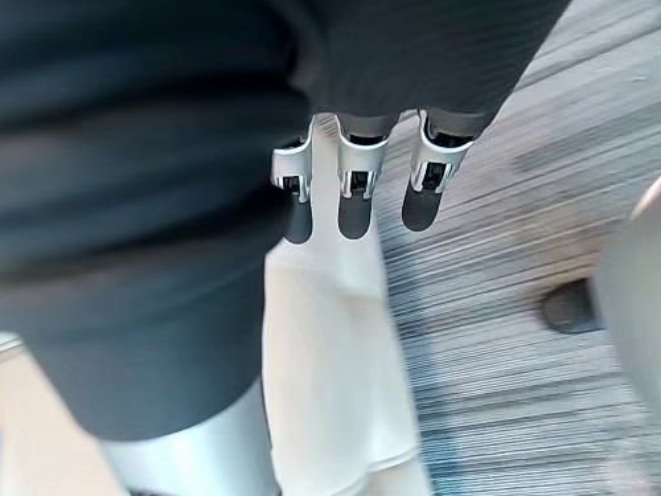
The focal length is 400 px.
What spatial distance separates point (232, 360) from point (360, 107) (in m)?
0.06

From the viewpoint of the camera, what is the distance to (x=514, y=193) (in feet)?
1.93

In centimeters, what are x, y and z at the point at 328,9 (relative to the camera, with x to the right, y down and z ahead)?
(0.0, -3.4, 6.0)

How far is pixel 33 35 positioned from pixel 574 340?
619 mm

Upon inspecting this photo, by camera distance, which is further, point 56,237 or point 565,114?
point 565,114

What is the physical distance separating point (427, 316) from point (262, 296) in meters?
0.57

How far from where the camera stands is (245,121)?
0.183 ft

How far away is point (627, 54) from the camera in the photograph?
0.56 meters

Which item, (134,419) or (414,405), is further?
(414,405)

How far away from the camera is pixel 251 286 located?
65 millimetres

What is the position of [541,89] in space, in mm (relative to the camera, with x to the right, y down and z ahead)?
(307, -230, 601)

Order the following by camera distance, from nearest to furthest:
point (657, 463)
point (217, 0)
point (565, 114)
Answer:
point (217, 0) < point (657, 463) < point (565, 114)

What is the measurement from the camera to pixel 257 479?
2.97 inches

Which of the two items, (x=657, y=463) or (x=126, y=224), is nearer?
(x=126, y=224)

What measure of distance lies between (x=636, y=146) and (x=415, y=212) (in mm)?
531

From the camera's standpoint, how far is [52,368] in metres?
0.06

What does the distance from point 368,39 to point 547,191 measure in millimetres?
584

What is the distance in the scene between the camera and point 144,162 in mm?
49

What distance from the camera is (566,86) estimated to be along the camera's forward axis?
587 mm

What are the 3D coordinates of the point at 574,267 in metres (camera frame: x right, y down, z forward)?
(0.327, 0.027, 0.541)

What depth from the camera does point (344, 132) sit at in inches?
5.48

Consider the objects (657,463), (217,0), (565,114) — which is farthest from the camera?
(565,114)

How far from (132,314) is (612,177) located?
63.9 cm
